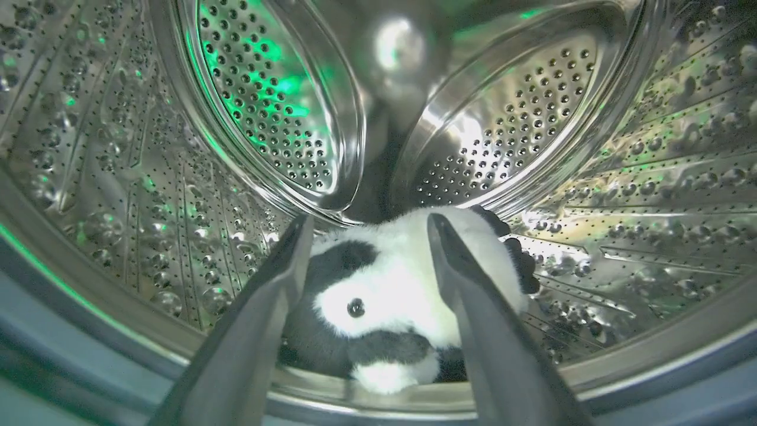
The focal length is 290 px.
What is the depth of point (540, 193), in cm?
37.4
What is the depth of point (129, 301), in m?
0.140
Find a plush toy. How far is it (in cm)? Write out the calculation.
Pixel: (402, 284)
Edges: (390, 220), (422, 384)
Apparent size = sqrt((422 - 390)^2 + (384 - 220)^2) = 167 px
Physical size: about 11.8 cm
Distance from the camera = focal length * physical size / apparent size = 290 * 11.8 / 167 = 20.5 cm
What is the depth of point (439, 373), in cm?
19.0
